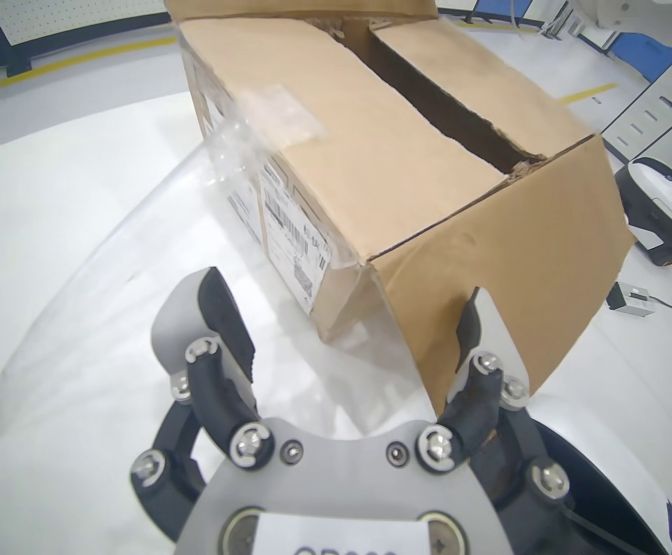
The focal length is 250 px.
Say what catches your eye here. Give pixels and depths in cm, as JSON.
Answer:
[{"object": "box", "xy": [378, 157], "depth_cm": 13.9}, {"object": "white shipping label", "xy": [294, 237], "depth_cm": 16.4}, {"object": "white table", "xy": [79, 210], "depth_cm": 26.3}]

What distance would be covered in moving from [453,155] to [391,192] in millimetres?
58

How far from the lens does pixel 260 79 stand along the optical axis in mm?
154

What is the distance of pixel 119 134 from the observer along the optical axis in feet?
1.029

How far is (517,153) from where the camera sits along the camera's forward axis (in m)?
0.199

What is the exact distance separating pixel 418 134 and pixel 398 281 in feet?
0.339

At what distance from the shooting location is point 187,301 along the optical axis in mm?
90

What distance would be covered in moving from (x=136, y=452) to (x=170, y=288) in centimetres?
14.2

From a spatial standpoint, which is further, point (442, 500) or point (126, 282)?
point (126, 282)

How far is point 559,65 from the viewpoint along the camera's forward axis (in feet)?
8.463

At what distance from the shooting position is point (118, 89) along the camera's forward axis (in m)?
1.203

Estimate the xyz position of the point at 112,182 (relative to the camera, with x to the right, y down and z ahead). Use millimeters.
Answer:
(-274, -114, 284)

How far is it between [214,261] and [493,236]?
25.6 centimetres

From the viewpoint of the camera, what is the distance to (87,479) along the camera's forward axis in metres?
0.172

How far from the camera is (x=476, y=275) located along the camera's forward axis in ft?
0.459

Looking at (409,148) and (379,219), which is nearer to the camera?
(379,219)

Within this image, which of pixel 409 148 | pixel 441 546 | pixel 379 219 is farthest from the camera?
pixel 409 148

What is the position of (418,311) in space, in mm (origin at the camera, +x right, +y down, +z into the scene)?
(38, 17, 122)
